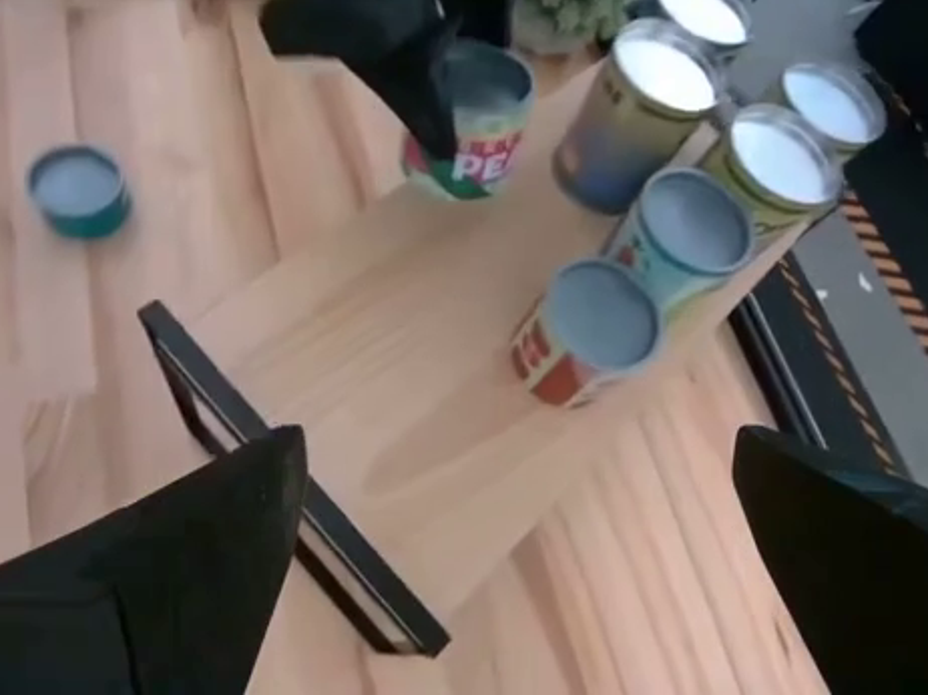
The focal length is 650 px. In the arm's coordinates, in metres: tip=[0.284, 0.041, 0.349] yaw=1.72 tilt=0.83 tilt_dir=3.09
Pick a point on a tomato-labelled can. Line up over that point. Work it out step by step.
Tomato-labelled can: pixel (587, 334)
Where the gripper would land: (397, 572)
Offset right in the image ≈ 0.087 m
Offset up in the image ≈ 0.113 m
Image right, in the arm's axes = (cos(yaw), sin(yaw)) = (cos(1.72), sin(1.72)) = (-0.149, 0.989)
Image up, in the arm's axes = (-sin(yaw), cos(yaw)) = (-0.989, -0.149)
Move = offset right · image right + offset up · image up = 0.087 · (-0.149, 0.989) + 0.113 · (-0.989, -0.149) = (-0.125, 0.069) m
Goal = tip + move = (0.284, 0.041) + (-0.125, 0.069) = (0.159, 0.110) m
Distance to move = √((-0.125)² + 0.069²) = 0.143 m
Lined up before moving (within 0.02 m)? 0.143 ≥ 0.02, so no
